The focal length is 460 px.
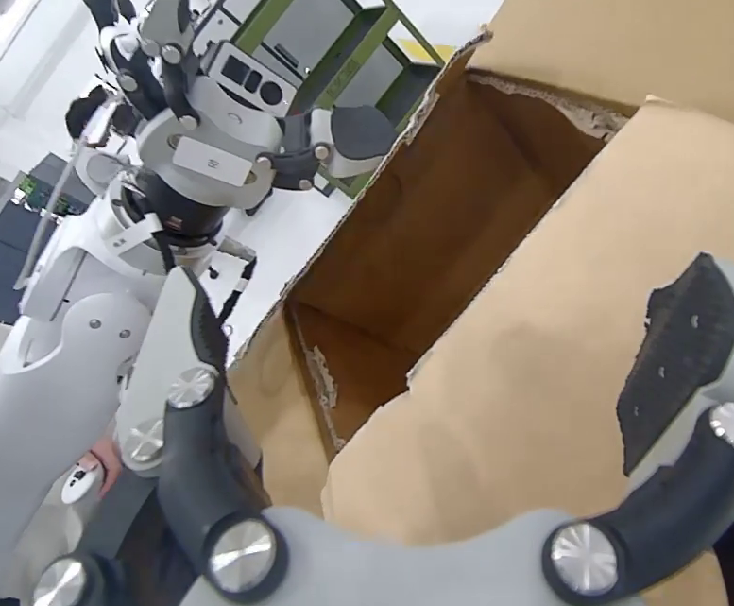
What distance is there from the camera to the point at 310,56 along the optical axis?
1.84 m

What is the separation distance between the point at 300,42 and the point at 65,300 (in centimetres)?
182.8

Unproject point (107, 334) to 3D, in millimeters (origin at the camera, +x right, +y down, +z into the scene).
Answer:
(-174, 20, 327)

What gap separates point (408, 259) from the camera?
0.38m

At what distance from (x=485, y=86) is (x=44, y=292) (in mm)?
326

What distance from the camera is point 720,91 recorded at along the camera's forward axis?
5.81 inches

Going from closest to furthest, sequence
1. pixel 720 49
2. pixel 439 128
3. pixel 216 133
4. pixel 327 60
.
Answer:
pixel 720 49, pixel 216 133, pixel 439 128, pixel 327 60

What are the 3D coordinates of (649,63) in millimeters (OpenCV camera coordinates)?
(127, -108, 178)

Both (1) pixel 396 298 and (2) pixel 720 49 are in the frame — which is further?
(1) pixel 396 298

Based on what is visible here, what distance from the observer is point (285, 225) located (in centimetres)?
262.3

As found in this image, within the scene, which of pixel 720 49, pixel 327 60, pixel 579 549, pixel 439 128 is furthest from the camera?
pixel 327 60

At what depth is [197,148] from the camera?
10.10 inches

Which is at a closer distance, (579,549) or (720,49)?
(579,549)

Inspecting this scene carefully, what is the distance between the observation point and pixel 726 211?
0.13 meters

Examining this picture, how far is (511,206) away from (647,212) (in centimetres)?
22.1

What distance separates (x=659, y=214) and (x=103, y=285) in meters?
0.33

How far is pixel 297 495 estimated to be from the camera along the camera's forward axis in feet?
0.87

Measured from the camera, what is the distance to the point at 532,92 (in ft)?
0.84

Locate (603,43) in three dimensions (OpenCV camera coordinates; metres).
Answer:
(0.119, -0.133, 0.204)

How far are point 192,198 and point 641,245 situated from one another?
239 millimetres

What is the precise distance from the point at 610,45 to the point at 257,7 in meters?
1.85

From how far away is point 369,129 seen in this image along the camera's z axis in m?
0.28

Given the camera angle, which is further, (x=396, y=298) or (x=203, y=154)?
(x=396, y=298)
